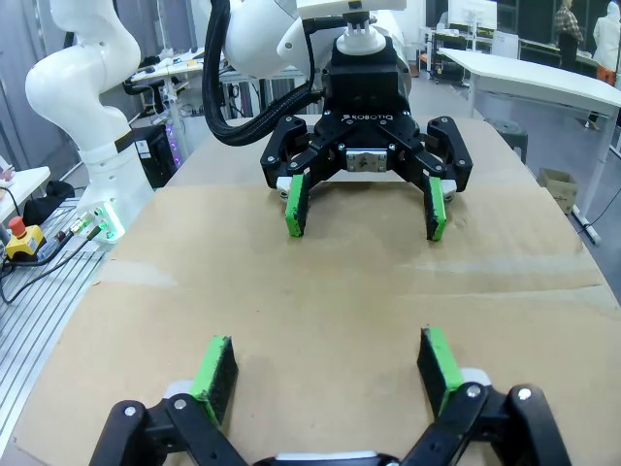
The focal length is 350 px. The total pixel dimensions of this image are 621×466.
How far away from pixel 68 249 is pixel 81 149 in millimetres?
235

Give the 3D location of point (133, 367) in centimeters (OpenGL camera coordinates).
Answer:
(-13.0, -9.1, -22.0)

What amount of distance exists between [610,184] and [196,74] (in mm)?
3081

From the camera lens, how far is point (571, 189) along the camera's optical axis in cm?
170.9

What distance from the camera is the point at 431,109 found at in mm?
3101

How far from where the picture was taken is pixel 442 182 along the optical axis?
28.0 cm

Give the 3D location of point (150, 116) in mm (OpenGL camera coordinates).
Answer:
(-1774, 1397, -3400)

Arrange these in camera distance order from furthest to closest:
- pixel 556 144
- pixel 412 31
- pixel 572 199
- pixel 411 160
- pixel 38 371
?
pixel 412 31 > pixel 556 144 > pixel 572 199 > pixel 38 371 > pixel 411 160

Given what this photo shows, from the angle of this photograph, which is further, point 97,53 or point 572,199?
point 572,199

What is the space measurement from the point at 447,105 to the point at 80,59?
137.59 inches

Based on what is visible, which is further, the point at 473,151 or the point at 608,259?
the point at 608,259

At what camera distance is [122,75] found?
1.702 ft

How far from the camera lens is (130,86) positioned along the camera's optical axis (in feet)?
5.865

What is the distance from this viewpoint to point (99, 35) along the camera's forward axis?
43.5cm

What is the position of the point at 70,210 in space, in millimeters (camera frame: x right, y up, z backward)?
(-639, 86, -769)

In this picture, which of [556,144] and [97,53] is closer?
[97,53]

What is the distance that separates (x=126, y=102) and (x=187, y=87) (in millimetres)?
1910

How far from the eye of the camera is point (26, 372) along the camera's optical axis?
1.317 ft

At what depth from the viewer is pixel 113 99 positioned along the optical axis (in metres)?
3.156

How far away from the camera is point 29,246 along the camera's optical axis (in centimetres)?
57.7

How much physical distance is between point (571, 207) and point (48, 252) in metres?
2.494

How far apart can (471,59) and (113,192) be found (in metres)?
1.480

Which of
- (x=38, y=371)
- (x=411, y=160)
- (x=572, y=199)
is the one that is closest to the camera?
(x=411, y=160)
